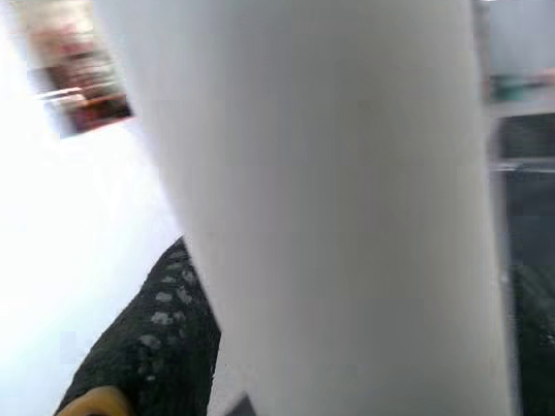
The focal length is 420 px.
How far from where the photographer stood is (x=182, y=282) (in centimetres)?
7.0

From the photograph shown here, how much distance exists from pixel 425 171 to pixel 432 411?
0.113ft

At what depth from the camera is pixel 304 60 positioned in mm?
45

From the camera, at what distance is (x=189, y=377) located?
2.51 inches

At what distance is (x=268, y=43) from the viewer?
0.150 ft

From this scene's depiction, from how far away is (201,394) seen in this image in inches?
2.55

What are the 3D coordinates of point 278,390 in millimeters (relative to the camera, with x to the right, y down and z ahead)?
(0, 27, 61)

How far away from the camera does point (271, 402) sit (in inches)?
2.45

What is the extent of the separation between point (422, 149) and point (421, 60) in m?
0.010

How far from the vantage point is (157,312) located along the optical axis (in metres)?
0.066

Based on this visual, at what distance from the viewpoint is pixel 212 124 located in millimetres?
52

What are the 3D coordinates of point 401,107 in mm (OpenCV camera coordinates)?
(14, -11, 46)

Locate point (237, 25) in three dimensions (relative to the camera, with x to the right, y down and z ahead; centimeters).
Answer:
(-0.4, -2.0, 4.5)

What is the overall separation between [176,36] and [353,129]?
0.023 meters

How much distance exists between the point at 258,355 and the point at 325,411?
1.3 centimetres

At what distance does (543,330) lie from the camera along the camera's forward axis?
0.204 ft
